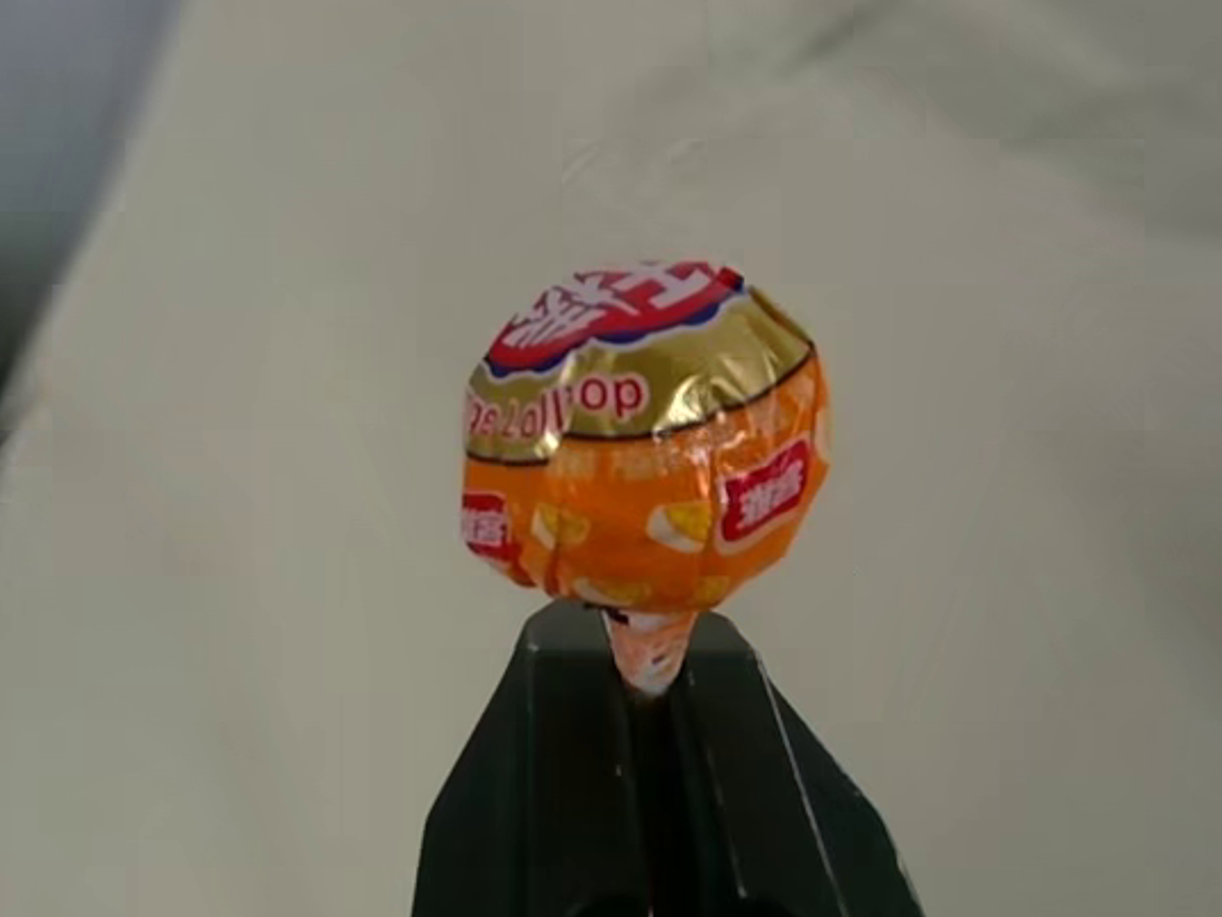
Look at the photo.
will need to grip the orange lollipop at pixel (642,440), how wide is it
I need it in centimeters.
2.8
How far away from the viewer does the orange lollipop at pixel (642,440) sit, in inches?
2.6
